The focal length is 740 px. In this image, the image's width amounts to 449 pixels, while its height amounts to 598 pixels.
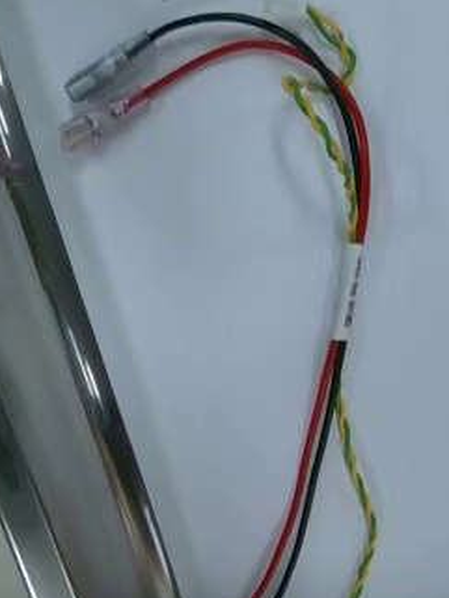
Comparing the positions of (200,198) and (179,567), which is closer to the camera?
(200,198)

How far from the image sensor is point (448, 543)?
0.188m

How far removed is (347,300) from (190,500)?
0.219 feet

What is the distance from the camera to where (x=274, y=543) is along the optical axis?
192 mm

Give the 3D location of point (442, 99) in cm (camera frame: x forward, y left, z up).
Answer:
(16.6, -4.8, 4.4)

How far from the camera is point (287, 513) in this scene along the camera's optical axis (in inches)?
7.49

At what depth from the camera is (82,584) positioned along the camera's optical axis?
0.170m

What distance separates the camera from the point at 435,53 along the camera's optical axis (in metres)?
0.164

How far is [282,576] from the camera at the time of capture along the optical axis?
194mm

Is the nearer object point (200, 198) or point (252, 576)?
point (200, 198)

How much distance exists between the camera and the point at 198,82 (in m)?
0.169

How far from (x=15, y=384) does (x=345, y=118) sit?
0.095 metres

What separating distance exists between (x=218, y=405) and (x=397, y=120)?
80mm

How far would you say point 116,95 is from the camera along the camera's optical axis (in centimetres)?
17.0

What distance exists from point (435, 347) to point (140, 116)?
0.089 metres

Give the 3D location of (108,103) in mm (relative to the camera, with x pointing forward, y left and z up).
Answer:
(171, 27, 45)

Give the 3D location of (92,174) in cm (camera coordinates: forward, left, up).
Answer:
(17.5, 3.1, 3.0)

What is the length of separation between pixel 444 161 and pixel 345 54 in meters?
0.033

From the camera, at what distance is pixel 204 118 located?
6.71 inches

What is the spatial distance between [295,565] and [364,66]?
0.413 ft

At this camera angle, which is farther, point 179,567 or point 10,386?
point 179,567
